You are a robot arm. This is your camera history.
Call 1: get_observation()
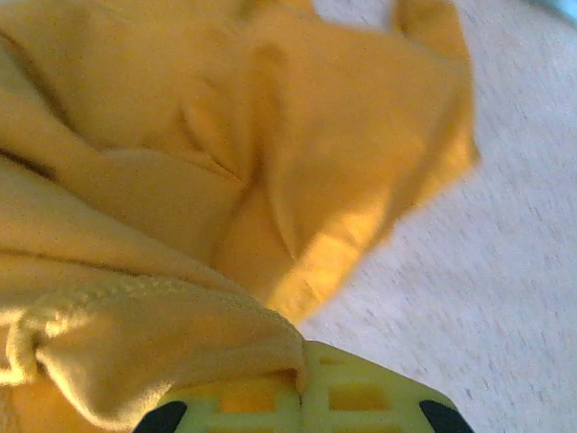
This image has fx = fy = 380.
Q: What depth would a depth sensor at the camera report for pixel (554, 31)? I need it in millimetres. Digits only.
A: 293
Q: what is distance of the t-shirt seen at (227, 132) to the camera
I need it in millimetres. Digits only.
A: 241
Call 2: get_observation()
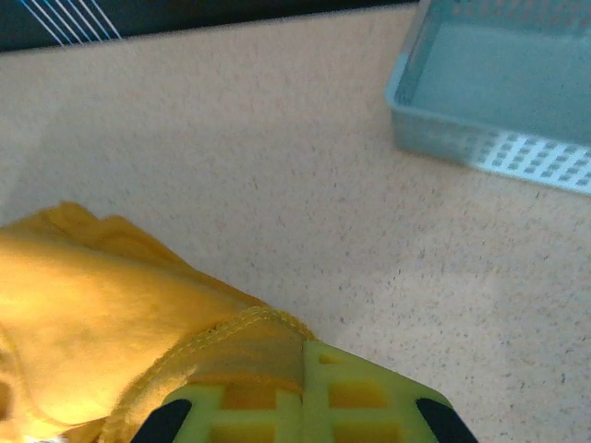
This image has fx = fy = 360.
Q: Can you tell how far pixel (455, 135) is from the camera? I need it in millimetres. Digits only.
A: 334
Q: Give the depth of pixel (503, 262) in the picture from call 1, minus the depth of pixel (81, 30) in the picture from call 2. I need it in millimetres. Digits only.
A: -318
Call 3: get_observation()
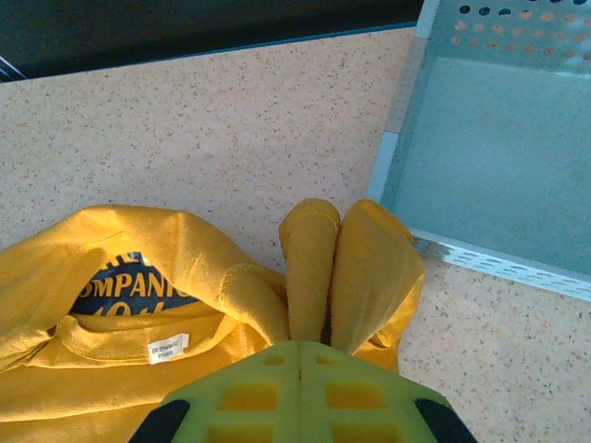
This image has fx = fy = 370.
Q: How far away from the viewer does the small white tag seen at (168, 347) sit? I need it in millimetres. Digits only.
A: 294
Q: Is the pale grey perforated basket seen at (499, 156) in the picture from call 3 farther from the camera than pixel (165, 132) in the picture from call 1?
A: yes
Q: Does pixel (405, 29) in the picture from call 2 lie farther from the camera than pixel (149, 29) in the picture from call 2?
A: no
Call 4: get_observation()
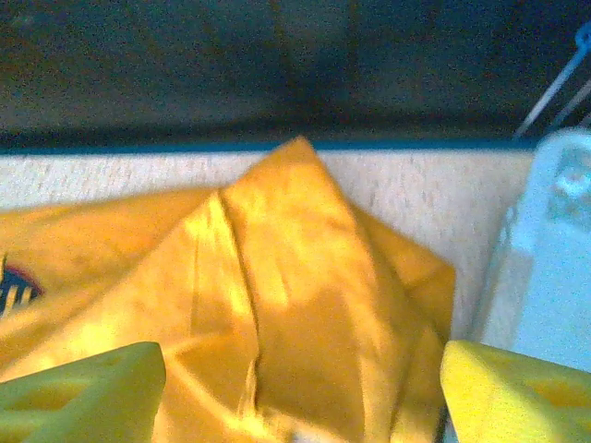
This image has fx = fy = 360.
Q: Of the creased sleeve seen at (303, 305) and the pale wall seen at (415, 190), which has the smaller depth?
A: creased sleeve
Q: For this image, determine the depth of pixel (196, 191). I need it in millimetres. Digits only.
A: 269
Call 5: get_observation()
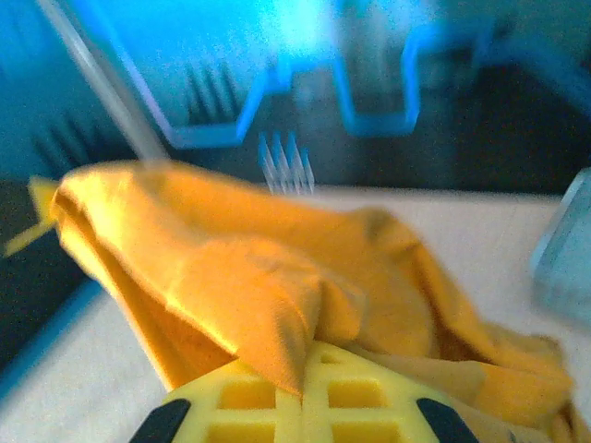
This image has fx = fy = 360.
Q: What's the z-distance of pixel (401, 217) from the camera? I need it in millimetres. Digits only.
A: 672
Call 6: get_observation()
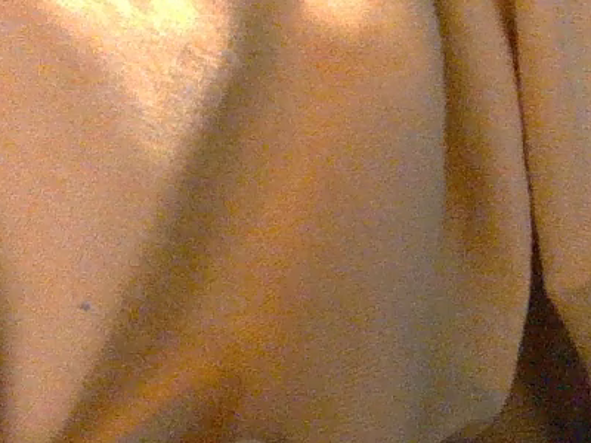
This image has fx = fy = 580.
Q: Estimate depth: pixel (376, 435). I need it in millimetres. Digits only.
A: 78
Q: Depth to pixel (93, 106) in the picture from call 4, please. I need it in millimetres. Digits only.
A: 262
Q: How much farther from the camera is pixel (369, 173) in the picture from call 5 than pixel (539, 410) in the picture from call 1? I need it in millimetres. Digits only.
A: 504
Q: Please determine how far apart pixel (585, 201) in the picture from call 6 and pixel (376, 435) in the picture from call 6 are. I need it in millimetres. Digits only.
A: 46
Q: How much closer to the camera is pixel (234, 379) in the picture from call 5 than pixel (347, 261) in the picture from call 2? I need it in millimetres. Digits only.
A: 302
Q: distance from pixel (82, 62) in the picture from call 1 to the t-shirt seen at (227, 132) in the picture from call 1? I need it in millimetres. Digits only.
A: 102
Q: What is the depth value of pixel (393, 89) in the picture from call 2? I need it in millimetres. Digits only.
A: 336
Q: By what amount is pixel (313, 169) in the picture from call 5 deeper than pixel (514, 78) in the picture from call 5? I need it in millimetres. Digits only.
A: 275
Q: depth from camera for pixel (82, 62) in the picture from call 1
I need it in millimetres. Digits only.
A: 240
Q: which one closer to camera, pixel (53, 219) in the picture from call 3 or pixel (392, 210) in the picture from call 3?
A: pixel (392, 210) in the picture from call 3
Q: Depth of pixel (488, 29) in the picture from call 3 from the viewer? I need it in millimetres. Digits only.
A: 302
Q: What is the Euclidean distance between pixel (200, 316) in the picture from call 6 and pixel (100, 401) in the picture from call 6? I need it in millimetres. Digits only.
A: 20
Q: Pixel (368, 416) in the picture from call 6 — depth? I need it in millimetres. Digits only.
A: 79
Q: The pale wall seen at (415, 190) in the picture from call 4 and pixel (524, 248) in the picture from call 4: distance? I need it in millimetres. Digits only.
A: 106
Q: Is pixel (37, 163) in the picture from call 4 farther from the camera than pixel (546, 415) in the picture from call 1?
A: yes
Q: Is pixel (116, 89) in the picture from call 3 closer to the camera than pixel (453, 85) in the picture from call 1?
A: no
